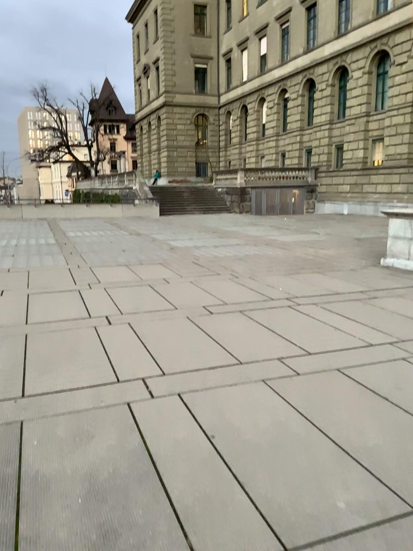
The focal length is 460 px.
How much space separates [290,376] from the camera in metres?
3.95

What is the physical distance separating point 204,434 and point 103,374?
51.3 inches

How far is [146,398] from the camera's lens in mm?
3537

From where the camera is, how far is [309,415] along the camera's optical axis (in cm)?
325

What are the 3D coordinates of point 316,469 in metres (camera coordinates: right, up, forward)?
(0.63, -1.15, 2.62)

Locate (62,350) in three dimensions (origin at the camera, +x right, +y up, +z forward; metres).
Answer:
(-1.42, -0.81, 4.53)

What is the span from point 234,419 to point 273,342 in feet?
5.97

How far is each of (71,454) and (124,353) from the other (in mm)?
1747

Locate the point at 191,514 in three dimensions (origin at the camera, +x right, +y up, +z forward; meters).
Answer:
(-0.07, -1.21, 2.25)

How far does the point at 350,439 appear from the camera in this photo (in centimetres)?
294

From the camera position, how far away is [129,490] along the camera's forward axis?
2.41 metres

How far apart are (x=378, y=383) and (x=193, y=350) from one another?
69.1 inches

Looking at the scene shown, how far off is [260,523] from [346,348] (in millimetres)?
2769

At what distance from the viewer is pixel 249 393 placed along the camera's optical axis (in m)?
3.60

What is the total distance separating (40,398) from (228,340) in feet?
6.87

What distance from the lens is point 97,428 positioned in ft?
10.1

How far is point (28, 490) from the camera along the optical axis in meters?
2.44

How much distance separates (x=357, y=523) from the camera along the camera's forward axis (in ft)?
7.20
